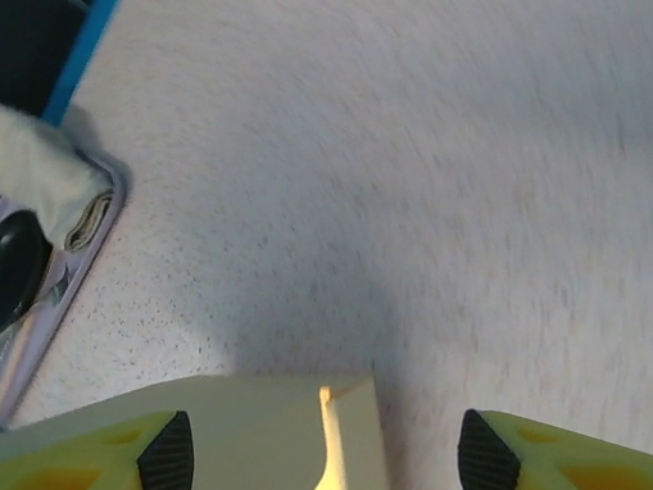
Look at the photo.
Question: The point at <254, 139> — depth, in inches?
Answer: 17.4in.

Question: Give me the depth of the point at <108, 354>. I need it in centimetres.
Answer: 46.6cm.

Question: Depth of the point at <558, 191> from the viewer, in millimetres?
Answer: 301mm.

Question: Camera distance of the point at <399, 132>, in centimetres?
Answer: 36.8cm.

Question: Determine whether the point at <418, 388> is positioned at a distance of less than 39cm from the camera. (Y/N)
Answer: Y.

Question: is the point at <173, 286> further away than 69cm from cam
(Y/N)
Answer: N.

